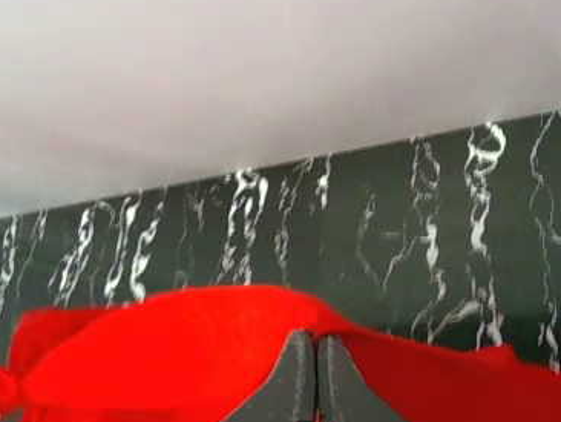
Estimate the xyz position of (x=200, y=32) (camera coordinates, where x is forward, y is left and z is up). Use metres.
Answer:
(0.343, 0.043, 0.097)

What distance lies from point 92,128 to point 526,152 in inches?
12.77

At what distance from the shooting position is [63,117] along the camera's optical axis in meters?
0.470

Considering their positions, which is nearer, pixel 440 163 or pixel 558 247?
pixel 558 247

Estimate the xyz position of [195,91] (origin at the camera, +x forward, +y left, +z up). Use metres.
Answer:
(0.410, 0.055, 0.078)

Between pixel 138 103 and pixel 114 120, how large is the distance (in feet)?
0.133

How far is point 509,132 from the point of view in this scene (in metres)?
0.396

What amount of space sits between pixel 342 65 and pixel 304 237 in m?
0.161

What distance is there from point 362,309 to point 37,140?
0.306 meters

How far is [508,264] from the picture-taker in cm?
36.9

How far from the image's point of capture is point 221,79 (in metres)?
0.390

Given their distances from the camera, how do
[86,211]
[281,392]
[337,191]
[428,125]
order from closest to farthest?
[281,392] < [428,125] < [337,191] < [86,211]

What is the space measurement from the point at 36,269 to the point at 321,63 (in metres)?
0.499

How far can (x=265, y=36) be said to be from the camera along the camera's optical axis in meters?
0.339

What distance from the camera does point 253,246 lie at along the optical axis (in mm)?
512

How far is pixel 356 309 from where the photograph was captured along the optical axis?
16.94 inches

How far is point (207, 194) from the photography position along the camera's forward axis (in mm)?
568

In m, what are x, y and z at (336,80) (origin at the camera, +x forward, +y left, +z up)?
(0.377, -0.035, 0.080)

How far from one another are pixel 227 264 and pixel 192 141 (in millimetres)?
109

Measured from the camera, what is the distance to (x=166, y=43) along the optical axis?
0.357m

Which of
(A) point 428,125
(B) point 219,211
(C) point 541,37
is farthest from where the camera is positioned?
(B) point 219,211

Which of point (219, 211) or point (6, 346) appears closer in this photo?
point (219, 211)
